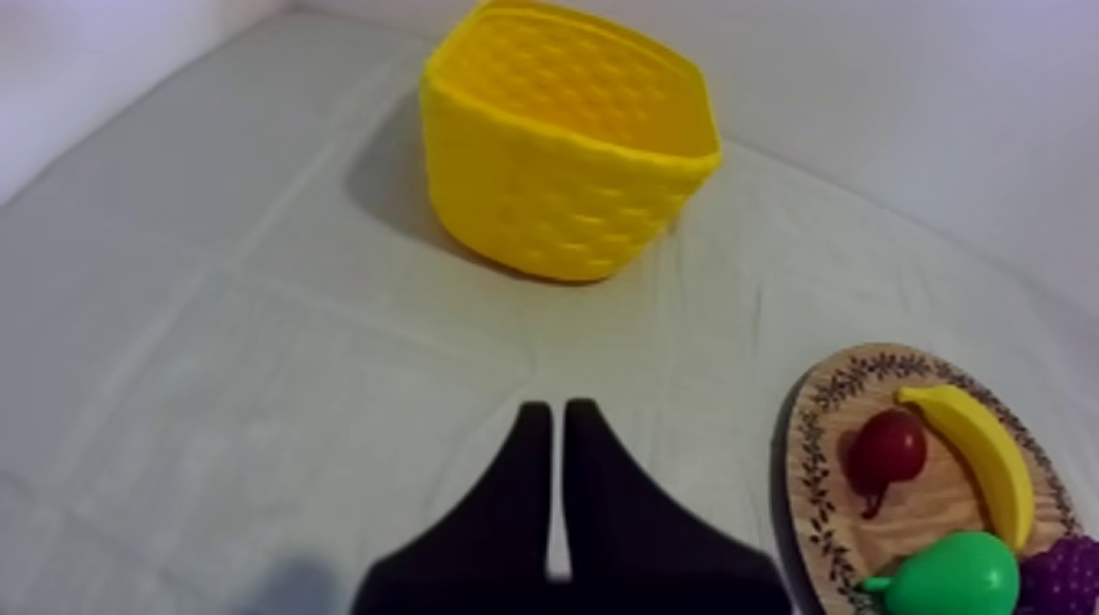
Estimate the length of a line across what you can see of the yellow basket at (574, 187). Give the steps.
Real size: about 17.5 cm
Edge pixels: (420, 88), (689, 196)
Size in the image = sqrt((689 - 420)^2 + (196 - 88)^2) = 290 px
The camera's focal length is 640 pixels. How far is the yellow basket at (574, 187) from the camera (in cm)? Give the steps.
Depth = focal length * real size / size in the image = 640 * 17.5 / 290 = 38.6 cm
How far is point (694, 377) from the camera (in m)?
0.405
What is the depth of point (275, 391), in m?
0.315
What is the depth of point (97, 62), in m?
0.400
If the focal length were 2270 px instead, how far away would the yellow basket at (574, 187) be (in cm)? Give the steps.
Depth = focal length * real size / size in the image = 2270 * 17.5 / 290 = 137.0 cm
